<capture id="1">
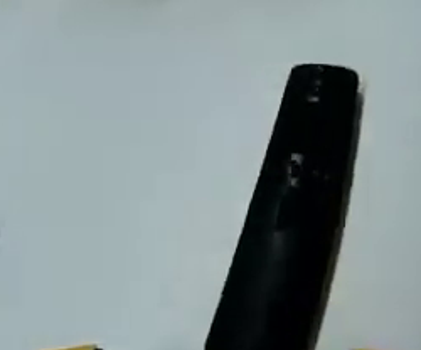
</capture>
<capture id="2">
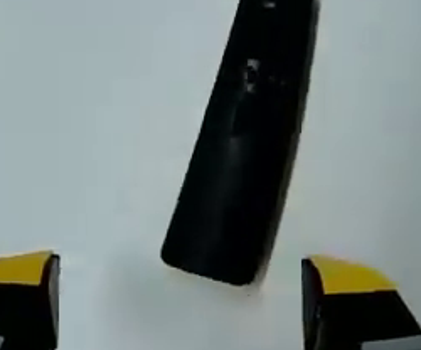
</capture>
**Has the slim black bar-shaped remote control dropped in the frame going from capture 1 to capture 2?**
no

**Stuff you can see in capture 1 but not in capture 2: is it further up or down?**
up

